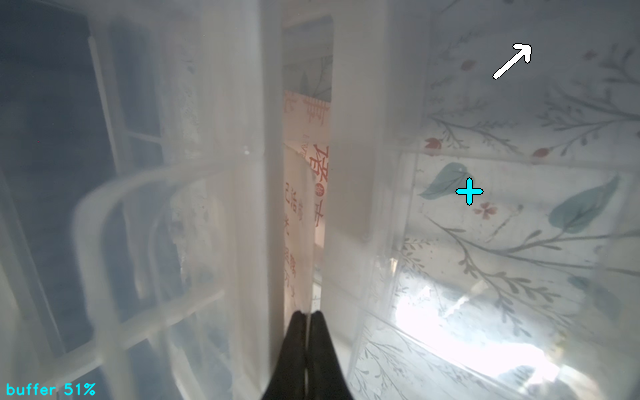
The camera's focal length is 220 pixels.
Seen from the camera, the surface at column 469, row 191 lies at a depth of 144 millimetres.
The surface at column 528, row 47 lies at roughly 116 millimetres from the camera.
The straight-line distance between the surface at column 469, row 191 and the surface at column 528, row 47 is 75 millimetres.
